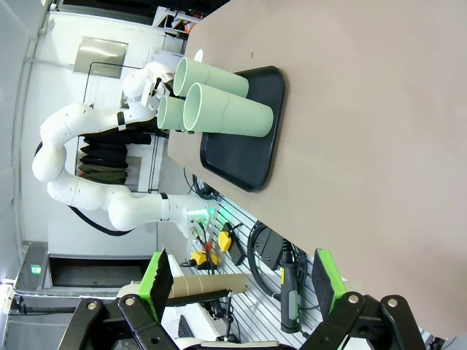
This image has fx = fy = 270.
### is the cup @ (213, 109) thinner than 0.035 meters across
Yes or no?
no

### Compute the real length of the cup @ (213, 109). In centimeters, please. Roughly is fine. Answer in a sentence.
The overall length of the cup @ (213, 109) works out to 17 centimeters.

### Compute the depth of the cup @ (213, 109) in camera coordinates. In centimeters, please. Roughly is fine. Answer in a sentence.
The cup @ (213, 109) lies at roughly 43 centimeters from the camera.

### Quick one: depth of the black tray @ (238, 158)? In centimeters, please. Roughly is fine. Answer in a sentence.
The range from the camera to the black tray @ (238, 158) is 61 centimeters.

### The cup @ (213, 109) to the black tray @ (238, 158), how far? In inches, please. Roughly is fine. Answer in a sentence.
The vector from the cup @ (213, 109) to the black tray @ (238, 158) has a length of 8 inches.

